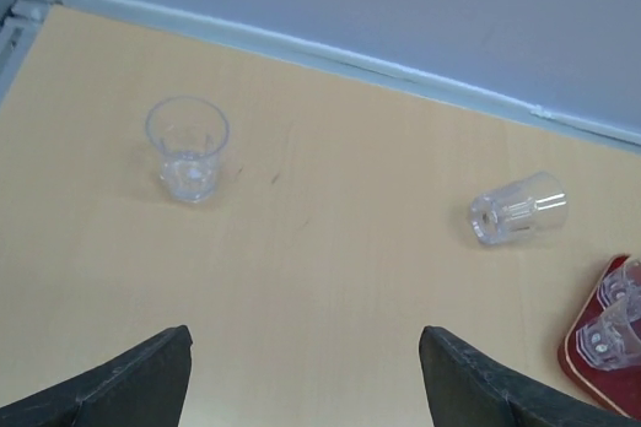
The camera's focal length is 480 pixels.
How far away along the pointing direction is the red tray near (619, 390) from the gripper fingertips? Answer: The approach-axis offset between the TCP and the red tray near (619, 390) is 4.6in.
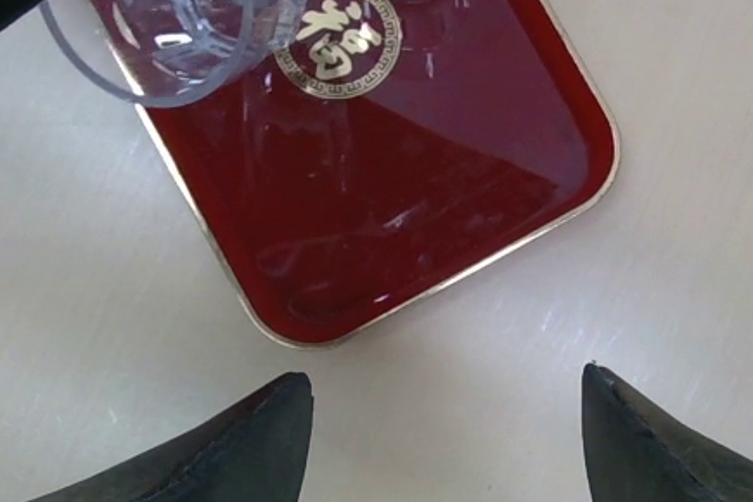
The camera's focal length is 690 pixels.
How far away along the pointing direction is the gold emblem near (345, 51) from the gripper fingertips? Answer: The approach-axis offset between the TCP and the gold emblem near (345, 51) is 7.5in.
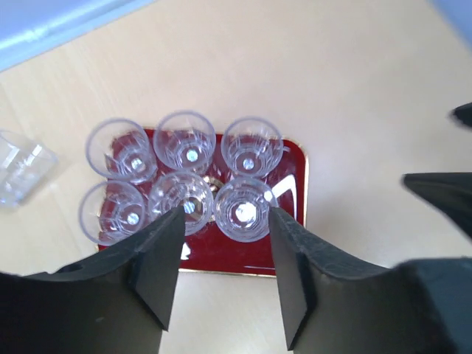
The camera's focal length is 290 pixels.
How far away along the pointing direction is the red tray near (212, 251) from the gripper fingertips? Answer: The approach-axis offset between the TCP and the red tray near (212, 251) is 2.7in.
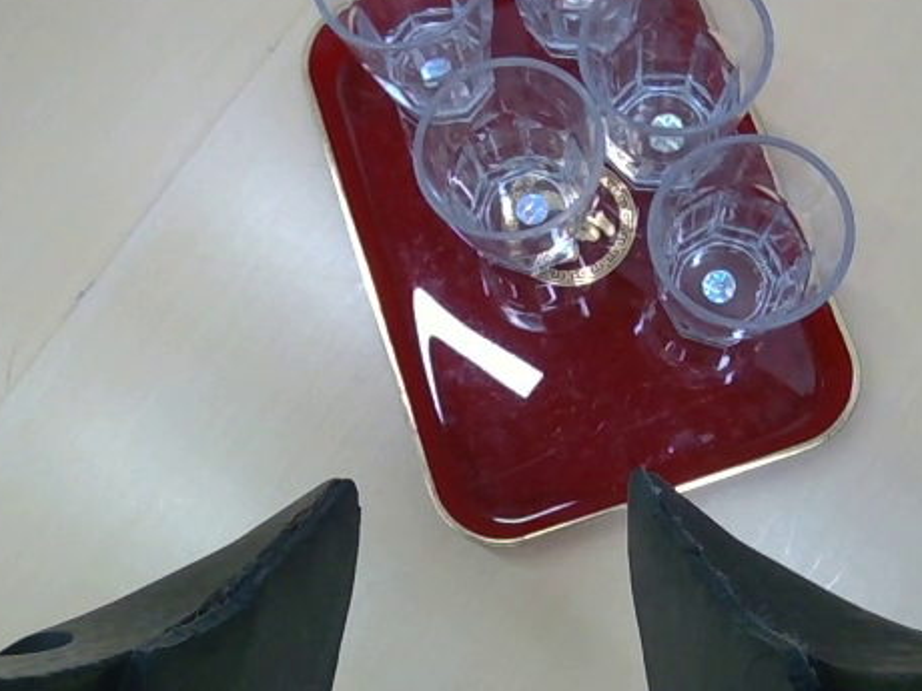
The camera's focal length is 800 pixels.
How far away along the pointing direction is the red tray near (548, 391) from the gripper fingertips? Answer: The approach-axis offset between the TCP and the red tray near (548, 391) is 4.8in.
